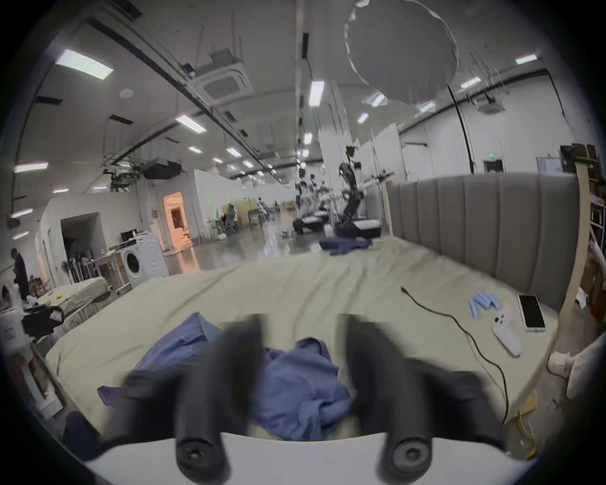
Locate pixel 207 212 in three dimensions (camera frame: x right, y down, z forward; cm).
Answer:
(-399.4, -129.9, 680.7)

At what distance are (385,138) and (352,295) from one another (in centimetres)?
305.5

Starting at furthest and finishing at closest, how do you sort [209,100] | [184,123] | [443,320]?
[184,123]
[209,100]
[443,320]

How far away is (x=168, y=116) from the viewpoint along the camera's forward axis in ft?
12.51

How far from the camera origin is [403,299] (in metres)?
0.48

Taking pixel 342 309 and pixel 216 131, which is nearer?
pixel 342 309

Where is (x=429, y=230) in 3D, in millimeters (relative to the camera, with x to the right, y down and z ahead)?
(631, -60, 755)

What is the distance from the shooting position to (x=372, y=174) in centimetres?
339.5

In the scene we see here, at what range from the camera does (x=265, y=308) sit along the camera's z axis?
1.934 feet

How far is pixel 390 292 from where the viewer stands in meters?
0.54

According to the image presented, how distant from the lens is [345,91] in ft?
18.29

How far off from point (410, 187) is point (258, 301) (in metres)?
0.94

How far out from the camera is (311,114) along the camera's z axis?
20.322ft

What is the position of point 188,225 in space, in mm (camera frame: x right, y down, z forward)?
(-4850, -752, 6640)

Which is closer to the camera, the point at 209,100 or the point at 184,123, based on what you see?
the point at 209,100

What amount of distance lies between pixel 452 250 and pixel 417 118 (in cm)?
957.2

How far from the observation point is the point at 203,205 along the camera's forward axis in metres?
6.62

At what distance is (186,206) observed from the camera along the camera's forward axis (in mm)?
6481

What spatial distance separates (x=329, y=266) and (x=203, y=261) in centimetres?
364.1

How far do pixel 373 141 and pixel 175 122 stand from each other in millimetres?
5281

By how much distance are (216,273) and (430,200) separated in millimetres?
1258

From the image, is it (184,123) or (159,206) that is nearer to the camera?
(184,123)

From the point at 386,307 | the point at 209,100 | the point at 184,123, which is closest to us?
the point at 386,307
